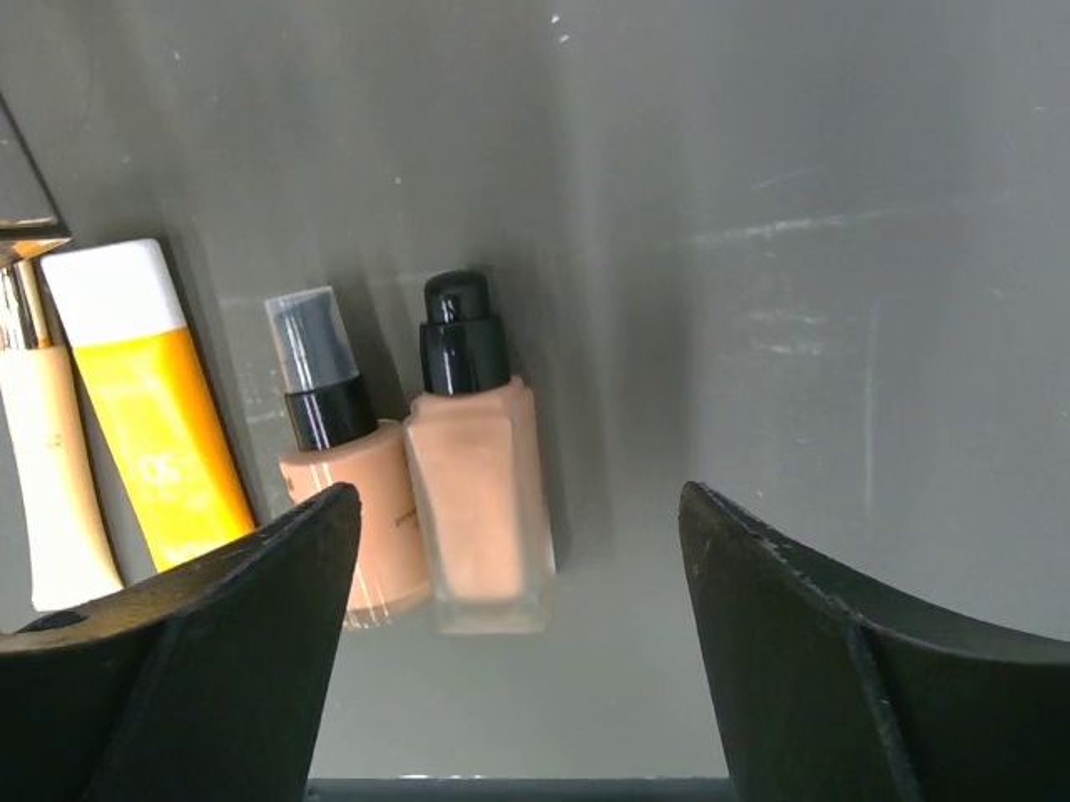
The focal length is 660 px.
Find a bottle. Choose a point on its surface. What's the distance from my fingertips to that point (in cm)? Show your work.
Where the fingertips would meet: pixel (518, 495), depth: about 14.9 cm
Bottle: pixel (351, 446), depth: about 18.0 cm
Ahead = object depth - fingertip depth = 18.0 - 14.9 = 3.1 cm
Right of the fingertips: about -4.7 cm
Down from the fingertips: about -0.9 cm
Straight-line distance = sqrt(ahead^2 + right^2 + down^2) = sqrt(3.1^2 + (-4.7)^2 + (-0.9)^2) = 5.7 cm
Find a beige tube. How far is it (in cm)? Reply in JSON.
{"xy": [72, 567], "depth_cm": 23.0}
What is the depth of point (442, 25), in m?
0.174
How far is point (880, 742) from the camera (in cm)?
6.5
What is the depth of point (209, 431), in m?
0.206
